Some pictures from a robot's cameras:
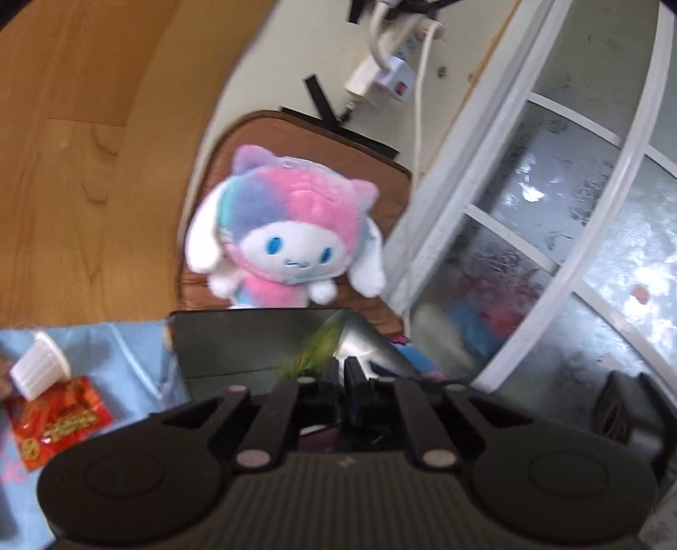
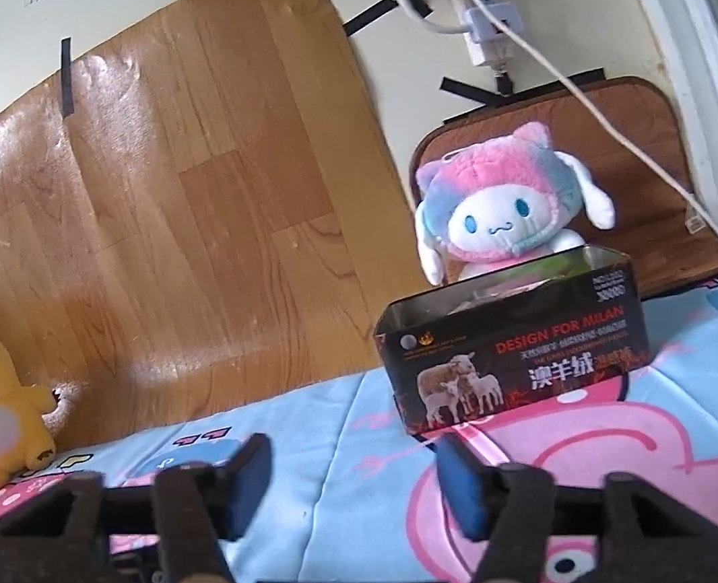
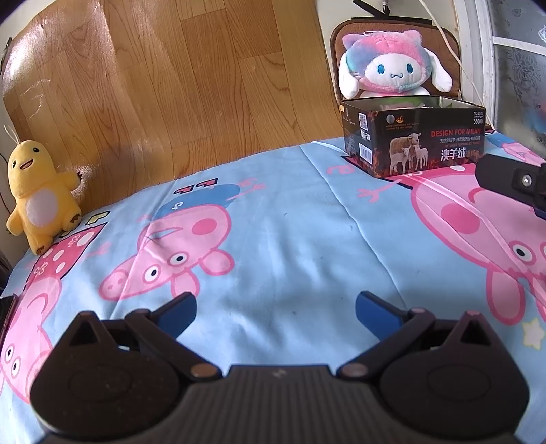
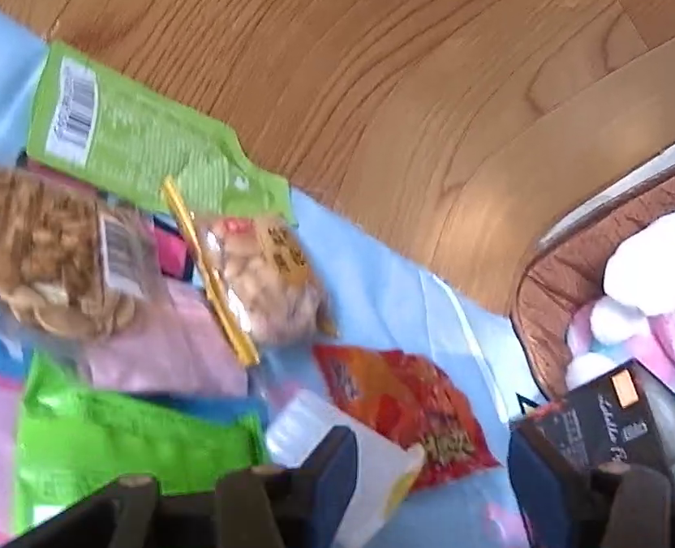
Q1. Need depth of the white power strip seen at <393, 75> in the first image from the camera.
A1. 10.9 inches

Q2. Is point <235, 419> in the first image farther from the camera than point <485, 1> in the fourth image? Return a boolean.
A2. False

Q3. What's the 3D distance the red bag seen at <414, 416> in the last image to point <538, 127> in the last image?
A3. 8.3 inches

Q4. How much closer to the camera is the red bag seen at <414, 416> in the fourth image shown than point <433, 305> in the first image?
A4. 13.6 inches

